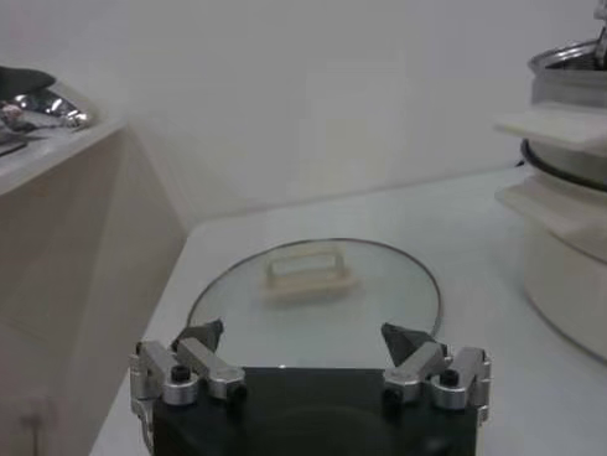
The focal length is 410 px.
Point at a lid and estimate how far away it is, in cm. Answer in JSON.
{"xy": [304, 302], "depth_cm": 46.5}
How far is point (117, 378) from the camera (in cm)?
89.5
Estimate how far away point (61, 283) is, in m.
0.79
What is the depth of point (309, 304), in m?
0.46
